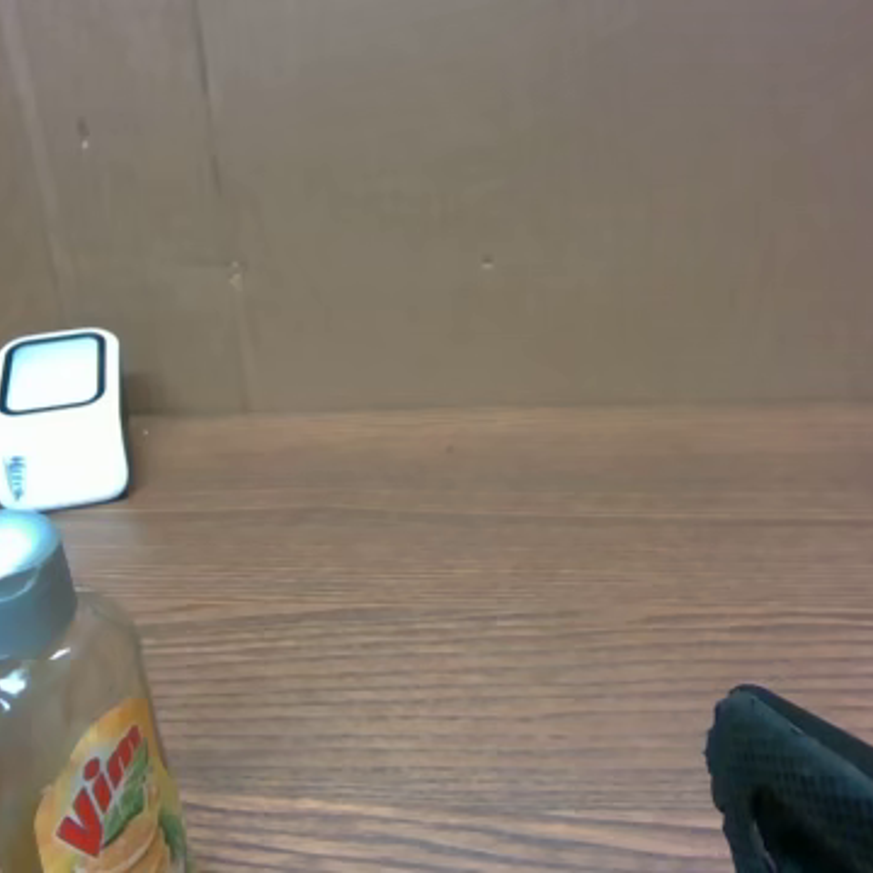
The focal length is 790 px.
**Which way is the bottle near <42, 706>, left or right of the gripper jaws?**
left

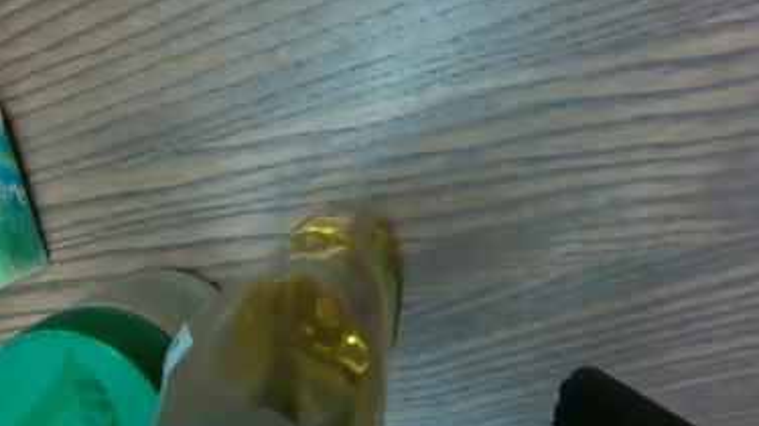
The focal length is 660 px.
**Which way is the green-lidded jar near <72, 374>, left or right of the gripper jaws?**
left

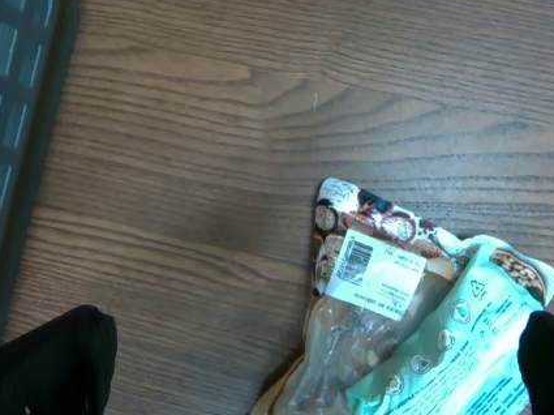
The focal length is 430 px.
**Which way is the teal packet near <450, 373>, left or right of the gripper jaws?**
right

